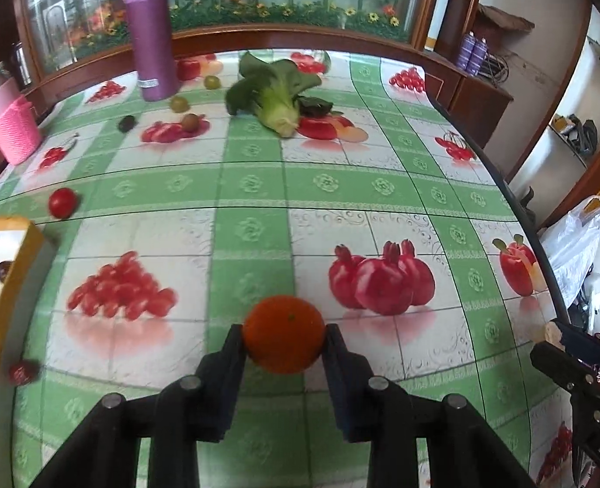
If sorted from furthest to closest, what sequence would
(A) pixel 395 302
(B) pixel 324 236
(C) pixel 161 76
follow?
(C) pixel 161 76, (B) pixel 324 236, (A) pixel 395 302

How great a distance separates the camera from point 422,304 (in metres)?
0.182

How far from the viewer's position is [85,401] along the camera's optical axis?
110mm

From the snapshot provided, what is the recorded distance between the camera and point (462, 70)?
907 millimetres

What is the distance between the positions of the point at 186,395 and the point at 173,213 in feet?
0.558

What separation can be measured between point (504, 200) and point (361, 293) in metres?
0.265

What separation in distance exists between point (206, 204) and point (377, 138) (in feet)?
0.716

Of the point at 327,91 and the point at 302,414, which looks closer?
the point at 302,414

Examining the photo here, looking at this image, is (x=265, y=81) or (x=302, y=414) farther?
(x=265, y=81)

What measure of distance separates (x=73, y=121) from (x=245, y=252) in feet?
1.396

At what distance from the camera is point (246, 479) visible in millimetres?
104

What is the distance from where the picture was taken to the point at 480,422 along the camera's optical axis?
5.1 centimetres

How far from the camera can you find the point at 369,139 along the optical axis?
0.981 ft

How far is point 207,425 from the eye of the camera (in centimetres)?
5.8

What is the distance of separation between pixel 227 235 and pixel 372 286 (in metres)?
0.113

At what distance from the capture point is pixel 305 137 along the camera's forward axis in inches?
11.13

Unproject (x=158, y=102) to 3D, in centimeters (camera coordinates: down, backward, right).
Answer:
(-21.8, -32.3, -20.7)

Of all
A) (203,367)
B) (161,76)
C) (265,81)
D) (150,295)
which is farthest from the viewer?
(161,76)

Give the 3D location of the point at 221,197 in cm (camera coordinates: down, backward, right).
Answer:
(-3.9, -21.7, -6.5)

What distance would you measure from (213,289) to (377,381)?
0.127 metres

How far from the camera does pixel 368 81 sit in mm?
407

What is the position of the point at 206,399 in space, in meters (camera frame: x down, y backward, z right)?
(0.046, -0.067, -0.028)

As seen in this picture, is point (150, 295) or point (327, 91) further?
point (327, 91)
